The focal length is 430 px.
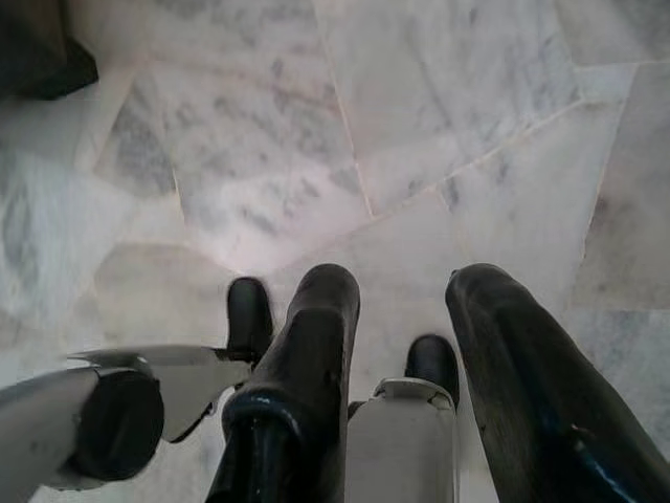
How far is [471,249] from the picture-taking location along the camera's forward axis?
603 millimetres

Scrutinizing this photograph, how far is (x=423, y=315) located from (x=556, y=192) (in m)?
0.250

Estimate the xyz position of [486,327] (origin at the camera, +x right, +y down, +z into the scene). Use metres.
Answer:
(0.027, 0.014, 0.076)

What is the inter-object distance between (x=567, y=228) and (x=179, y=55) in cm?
67.7

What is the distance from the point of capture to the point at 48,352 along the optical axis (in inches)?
31.24

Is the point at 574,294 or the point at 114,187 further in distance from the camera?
the point at 114,187

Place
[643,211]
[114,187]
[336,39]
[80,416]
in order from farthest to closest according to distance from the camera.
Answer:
[114,187], [336,39], [643,211], [80,416]

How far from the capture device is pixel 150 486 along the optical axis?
726 millimetres

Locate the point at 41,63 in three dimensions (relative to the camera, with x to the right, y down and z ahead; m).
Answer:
(-0.479, -0.301, 0.691)

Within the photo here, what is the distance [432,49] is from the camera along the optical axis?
2.040 feet

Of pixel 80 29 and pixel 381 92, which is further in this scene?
pixel 80 29

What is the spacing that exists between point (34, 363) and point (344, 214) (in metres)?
0.664

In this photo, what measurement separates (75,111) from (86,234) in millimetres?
235

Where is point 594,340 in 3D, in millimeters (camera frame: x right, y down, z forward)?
(347, 124, 568)

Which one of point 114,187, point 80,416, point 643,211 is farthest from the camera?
point 114,187

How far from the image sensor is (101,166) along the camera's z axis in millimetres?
769

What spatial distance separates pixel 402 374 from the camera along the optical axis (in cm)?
62.0

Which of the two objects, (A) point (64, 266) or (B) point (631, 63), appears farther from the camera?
(A) point (64, 266)

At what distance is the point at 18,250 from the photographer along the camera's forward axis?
2.685 ft

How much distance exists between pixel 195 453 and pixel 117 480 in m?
0.450

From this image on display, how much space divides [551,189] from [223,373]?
0.488 m

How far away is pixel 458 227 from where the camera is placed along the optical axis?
1.992 feet

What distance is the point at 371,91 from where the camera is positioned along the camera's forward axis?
0.641 m
